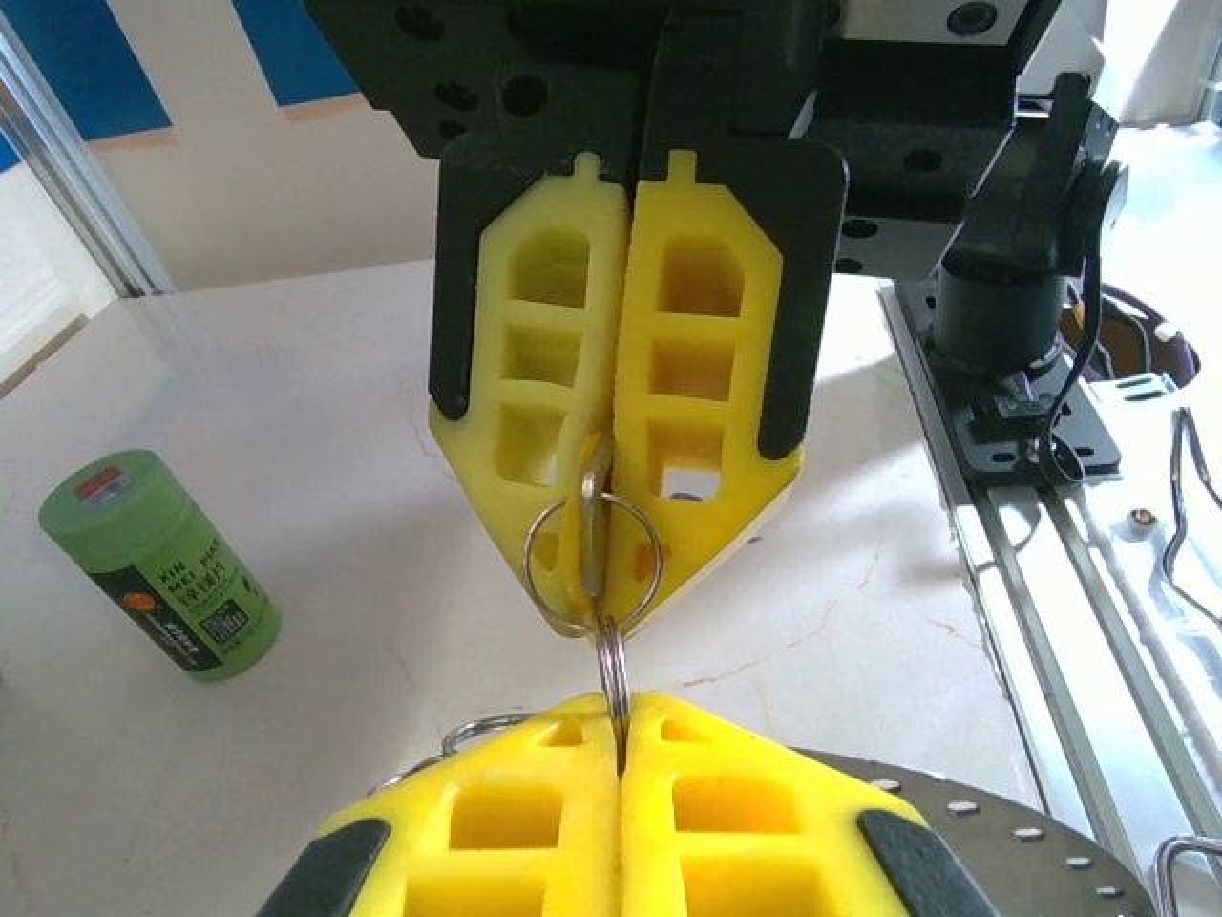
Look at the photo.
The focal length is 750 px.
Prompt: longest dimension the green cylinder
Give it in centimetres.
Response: 11 centimetres.

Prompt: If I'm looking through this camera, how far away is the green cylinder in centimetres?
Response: 30 centimetres.

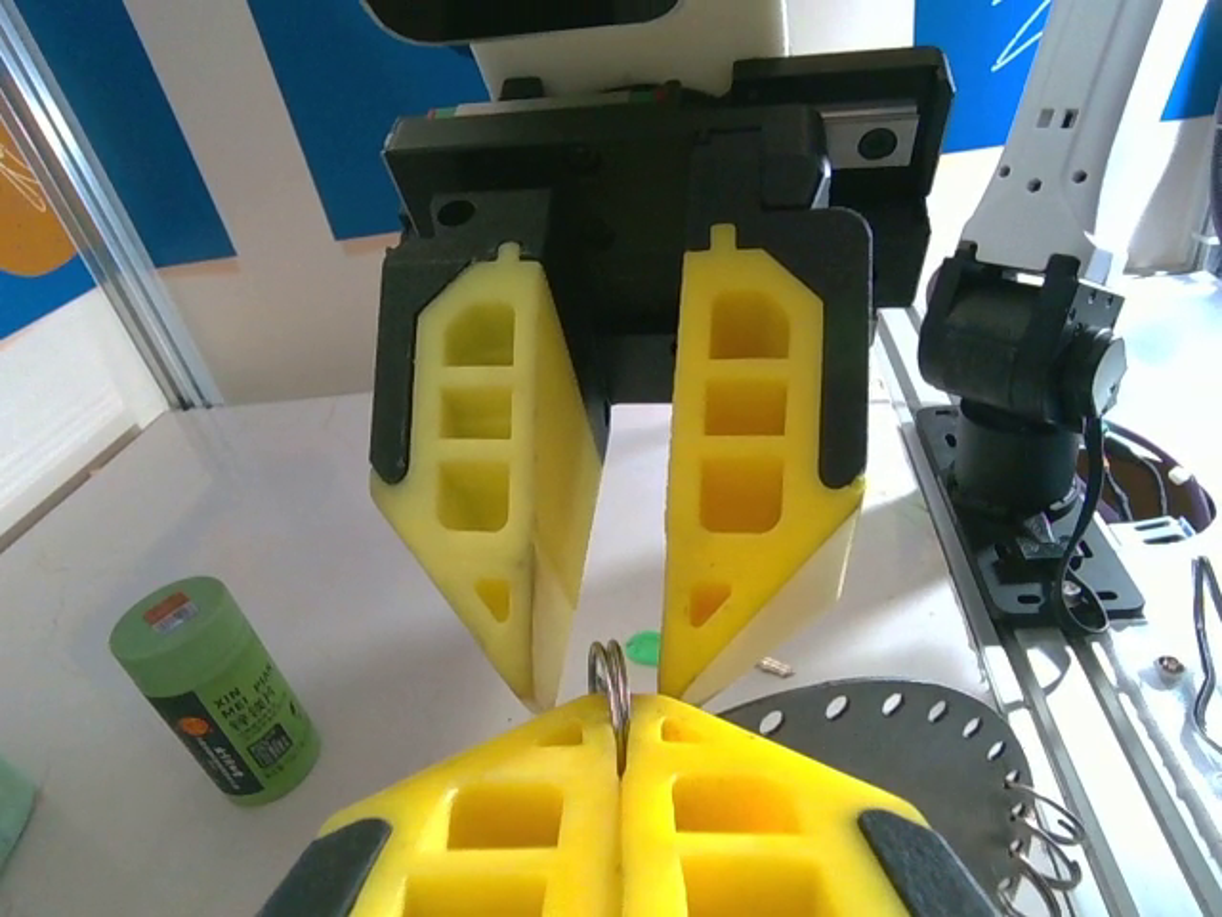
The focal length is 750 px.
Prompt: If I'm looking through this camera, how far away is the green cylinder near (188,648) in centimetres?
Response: 31 centimetres.

